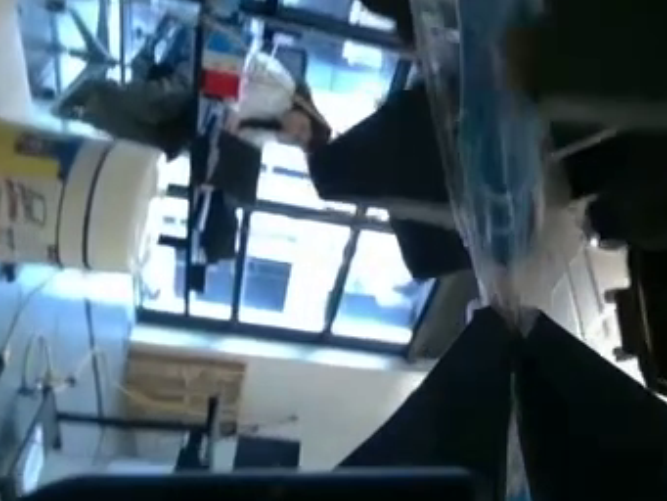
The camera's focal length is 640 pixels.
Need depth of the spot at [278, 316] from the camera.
208.3 in
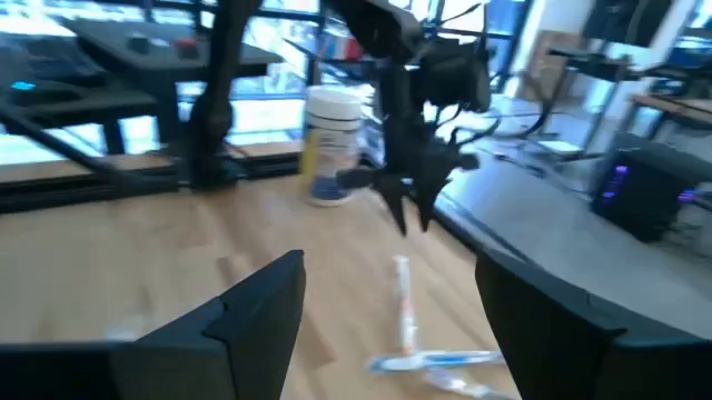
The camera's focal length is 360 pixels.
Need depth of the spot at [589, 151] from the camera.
128.9 in
